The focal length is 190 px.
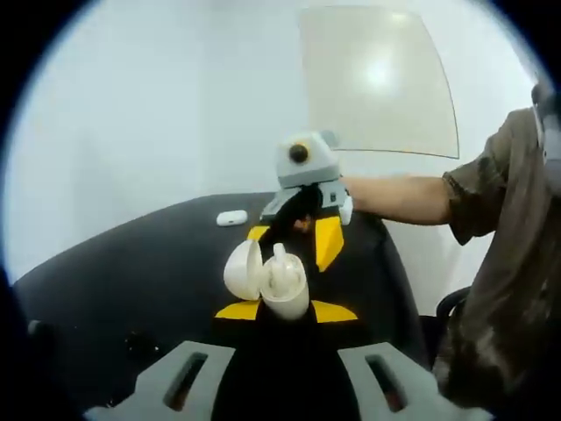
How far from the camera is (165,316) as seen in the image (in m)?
0.11

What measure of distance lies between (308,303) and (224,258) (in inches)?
5.31

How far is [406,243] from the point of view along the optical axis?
1.970 feet

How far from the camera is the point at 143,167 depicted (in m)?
0.49

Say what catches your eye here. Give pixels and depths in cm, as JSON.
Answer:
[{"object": "earphone", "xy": [281, 260], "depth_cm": 11.0}, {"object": "table", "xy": [149, 264], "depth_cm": 19.0}, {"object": "charging case", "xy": [266, 278], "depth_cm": 10.5}]

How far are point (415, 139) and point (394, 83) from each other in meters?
0.22

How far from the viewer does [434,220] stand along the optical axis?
0.789ft

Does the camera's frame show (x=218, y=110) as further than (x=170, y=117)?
Yes

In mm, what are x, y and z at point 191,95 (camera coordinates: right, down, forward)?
(-432, -544, 621)

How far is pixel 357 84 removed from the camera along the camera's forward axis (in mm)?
511

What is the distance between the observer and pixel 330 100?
0.56 metres

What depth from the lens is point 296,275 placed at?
0.347 ft

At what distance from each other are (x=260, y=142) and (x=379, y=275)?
0.64 meters

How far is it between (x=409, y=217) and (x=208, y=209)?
48.7cm

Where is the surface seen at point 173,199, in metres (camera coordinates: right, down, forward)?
(-0.457, -0.067, 0.645)

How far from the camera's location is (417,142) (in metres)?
0.52

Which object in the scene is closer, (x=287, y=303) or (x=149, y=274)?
(x=287, y=303)

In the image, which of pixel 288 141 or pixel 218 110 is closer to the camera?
pixel 288 141
